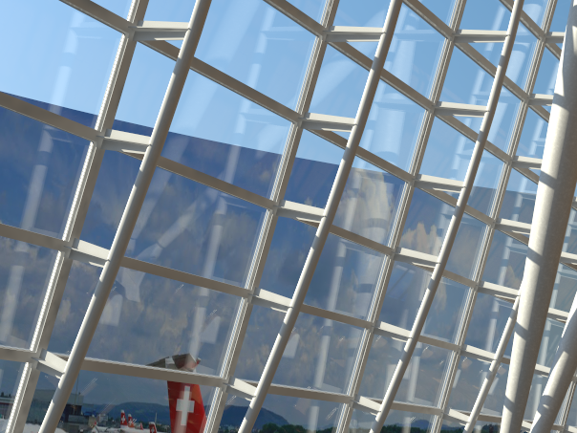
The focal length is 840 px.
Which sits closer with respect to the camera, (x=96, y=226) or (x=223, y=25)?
(x=96, y=226)

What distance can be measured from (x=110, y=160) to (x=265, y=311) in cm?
308

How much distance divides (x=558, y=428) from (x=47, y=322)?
1323 centimetres

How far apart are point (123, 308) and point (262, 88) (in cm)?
304

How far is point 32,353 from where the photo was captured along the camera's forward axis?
8.07 m

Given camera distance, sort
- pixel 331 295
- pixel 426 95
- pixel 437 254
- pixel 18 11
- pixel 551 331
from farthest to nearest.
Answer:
pixel 551 331, pixel 437 254, pixel 426 95, pixel 331 295, pixel 18 11

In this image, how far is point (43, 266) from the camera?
26.6 ft

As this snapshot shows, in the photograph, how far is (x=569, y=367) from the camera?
13.7 m

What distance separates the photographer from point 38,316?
8.15m

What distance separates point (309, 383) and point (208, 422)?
1858 mm

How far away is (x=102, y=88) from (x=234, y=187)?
207 centimetres

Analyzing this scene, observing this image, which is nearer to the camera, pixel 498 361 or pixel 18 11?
pixel 18 11

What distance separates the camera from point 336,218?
11.3m

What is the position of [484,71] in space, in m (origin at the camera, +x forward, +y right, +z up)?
(13.54, 3.13, 2.31)

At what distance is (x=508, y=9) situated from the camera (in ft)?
45.2

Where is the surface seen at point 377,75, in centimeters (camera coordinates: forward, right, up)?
(981, 103, 163)

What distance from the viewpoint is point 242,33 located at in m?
9.57

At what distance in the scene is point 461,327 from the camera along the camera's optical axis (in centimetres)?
1428

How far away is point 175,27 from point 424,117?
5530 millimetres

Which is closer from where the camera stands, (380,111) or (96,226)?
(96,226)

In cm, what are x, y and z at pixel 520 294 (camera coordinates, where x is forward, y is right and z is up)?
(1375, 380, -129)

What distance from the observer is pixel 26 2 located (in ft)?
24.9

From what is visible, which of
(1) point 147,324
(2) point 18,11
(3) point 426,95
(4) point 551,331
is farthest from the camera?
(4) point 551,331
